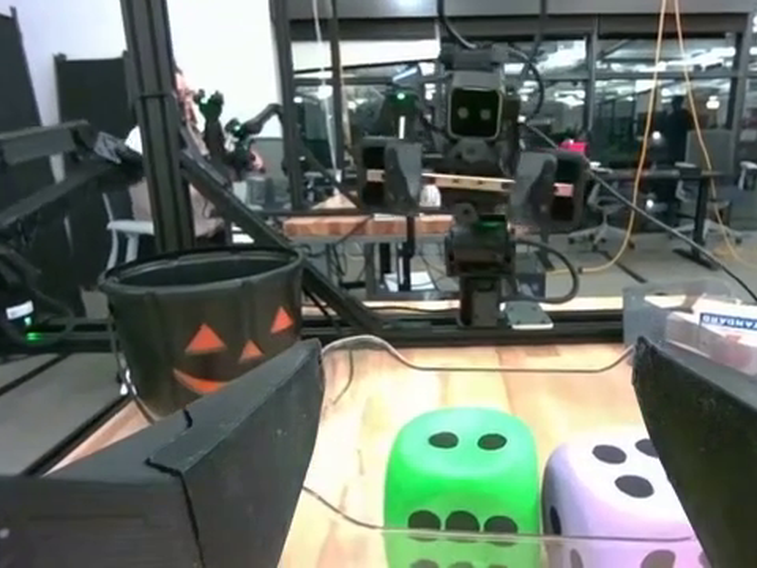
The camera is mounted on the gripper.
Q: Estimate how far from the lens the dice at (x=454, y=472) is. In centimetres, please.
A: In camera coordinates, the dice at (x=454, y=472) has a depth of 26.2 centimetres.
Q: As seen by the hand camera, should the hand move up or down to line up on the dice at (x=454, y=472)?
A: The gripper, to aim squarely at the dice at (x=454, y=472), must move in the image down.
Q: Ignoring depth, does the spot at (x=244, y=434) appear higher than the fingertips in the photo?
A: No.
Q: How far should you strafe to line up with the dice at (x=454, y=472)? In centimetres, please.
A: The lateral offset of the dice at (x=454, y=472) from the gripper fingertips is 0.4 centimetres left.
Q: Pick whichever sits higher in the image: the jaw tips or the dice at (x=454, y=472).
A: The jaw tips are higher in the image.
